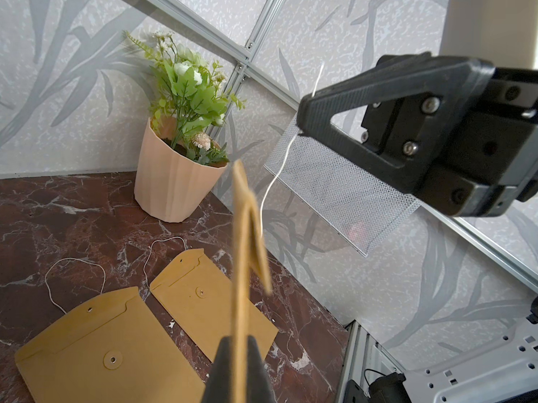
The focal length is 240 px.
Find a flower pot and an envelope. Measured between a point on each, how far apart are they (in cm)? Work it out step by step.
Flower pot: at (173, 182), depth ≈ 52.2 cm
Envelope: at (106, 372), depth ≈ 32.6 cm
Gap across the image ≈ 26.3 cm
Depth gap = 52.2 − 32.6 = 19.6 cm
Distance = √(gap across the image² + depth gap²) = √(26.3² + 19.6²) = 32.8 cm
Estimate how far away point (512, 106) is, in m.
0.12
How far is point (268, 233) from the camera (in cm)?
84.0
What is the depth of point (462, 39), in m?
0.14
